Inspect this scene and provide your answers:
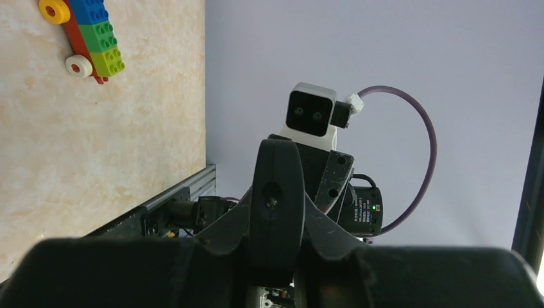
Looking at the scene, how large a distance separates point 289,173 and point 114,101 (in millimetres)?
448

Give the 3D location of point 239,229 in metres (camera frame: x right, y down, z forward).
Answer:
(-0.012, 0.024, 0.087)

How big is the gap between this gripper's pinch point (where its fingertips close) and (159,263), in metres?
0.116

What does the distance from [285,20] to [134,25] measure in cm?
45.8

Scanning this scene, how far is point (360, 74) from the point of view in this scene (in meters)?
0.803

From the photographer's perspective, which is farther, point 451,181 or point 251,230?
point 451,181

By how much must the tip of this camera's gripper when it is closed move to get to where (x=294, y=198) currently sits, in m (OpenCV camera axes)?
(0.005, -0.006, -0.069)

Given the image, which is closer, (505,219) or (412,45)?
(412,45)

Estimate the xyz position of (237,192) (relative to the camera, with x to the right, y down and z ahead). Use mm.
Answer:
(-130, 130, 929)

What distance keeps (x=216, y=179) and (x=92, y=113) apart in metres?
0.563

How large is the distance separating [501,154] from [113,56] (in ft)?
3.230

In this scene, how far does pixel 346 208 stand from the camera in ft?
1.002

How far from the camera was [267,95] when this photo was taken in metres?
0.850

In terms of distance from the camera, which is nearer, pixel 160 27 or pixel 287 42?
pixel 160 27

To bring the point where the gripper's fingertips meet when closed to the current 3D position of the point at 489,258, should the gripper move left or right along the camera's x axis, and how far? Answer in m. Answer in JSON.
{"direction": "right", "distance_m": 0.026}

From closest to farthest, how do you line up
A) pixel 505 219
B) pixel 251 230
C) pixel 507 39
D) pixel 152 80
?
1. pixel 251 230
2. pixel 152 80
3. pixel 507 39
4. pixel 505 219

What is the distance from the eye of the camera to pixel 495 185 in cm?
82.0

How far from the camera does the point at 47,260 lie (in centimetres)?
3.3

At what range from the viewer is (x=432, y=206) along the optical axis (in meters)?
0.857

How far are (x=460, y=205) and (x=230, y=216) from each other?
957 millimetres

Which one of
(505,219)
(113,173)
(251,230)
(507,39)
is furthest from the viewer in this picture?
(505,219)

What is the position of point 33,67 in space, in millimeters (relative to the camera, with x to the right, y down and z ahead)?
(-271, -96, 306)

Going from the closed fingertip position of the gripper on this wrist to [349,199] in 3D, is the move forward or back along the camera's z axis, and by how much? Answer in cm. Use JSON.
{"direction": "forward", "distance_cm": 15.9}

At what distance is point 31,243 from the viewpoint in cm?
31.6

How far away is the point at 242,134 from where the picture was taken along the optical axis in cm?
88.5

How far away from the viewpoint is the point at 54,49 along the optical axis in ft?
1.080

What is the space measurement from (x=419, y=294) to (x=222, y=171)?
2.994ft
